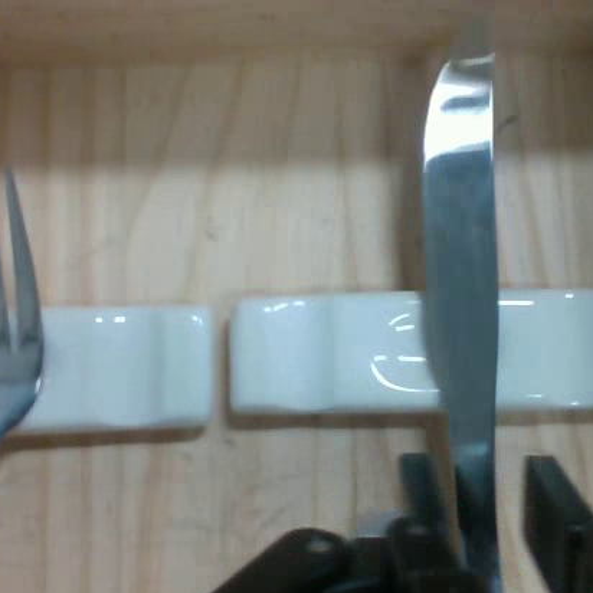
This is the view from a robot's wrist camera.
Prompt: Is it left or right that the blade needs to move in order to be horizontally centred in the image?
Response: left

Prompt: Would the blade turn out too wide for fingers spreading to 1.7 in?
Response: No

